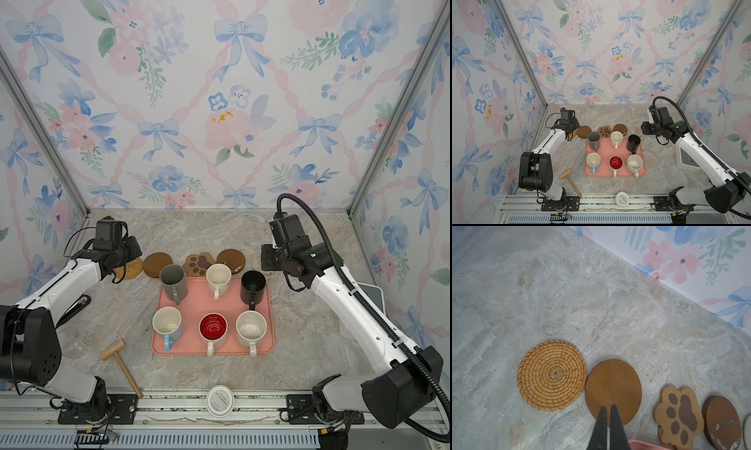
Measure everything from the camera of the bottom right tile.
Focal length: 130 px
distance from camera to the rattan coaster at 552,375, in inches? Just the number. 8.3
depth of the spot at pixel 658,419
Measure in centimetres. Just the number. 23.5
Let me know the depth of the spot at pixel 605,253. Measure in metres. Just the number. 0.315
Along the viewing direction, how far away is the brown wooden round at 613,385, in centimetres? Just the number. 22.6
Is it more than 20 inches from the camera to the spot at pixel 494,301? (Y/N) N
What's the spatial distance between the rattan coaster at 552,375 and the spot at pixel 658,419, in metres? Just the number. 0.211
